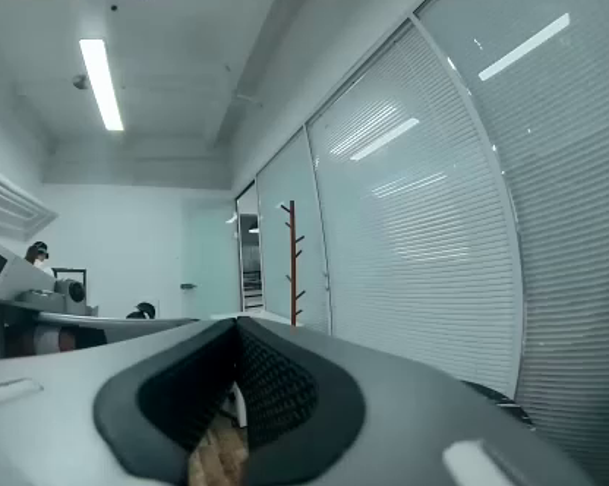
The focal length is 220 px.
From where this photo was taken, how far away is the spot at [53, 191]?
Approximately 192.5 cm.
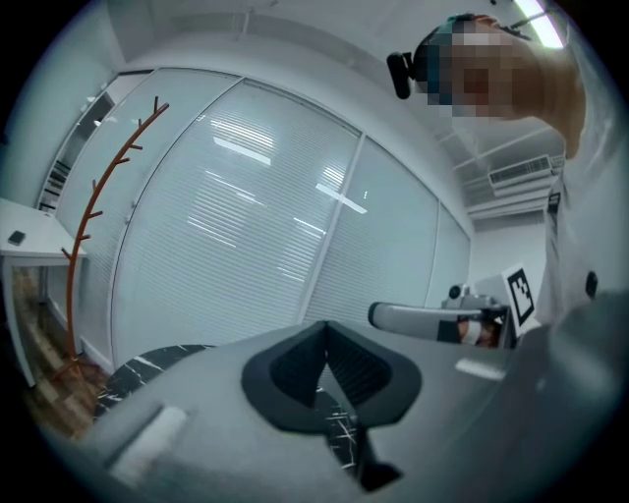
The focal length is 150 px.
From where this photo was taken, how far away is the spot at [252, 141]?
Approximately 76.9 cm.
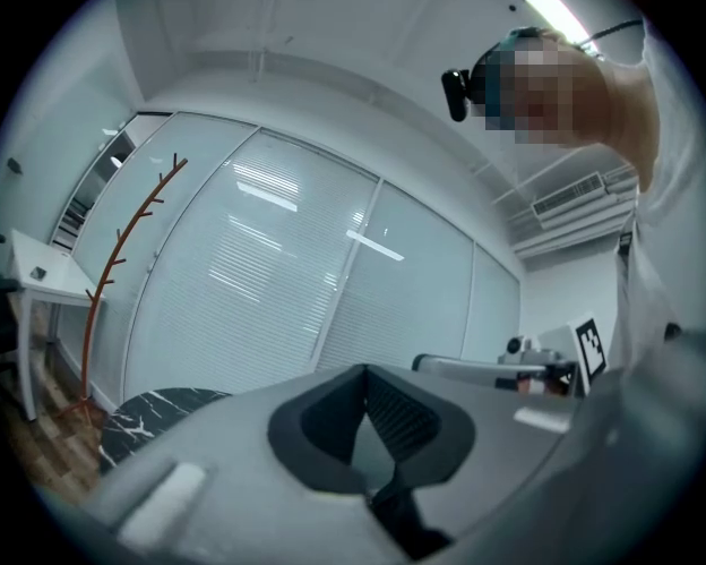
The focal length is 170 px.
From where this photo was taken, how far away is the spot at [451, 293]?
Approximately 135.2 cm.
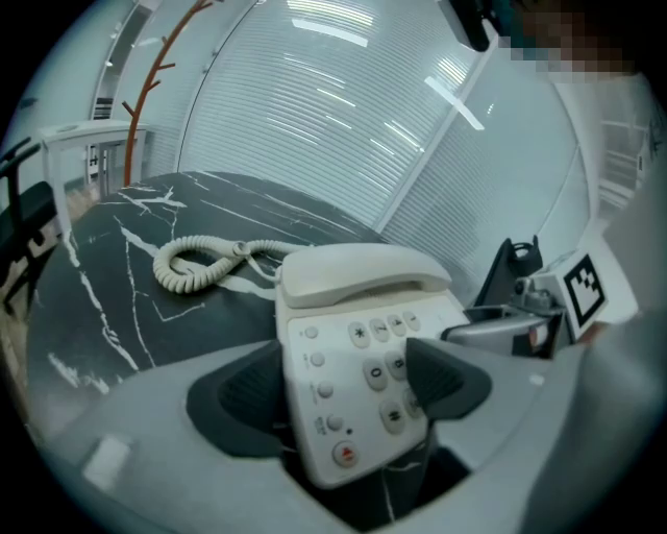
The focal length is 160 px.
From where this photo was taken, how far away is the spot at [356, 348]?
Approximately 9.2 cm.
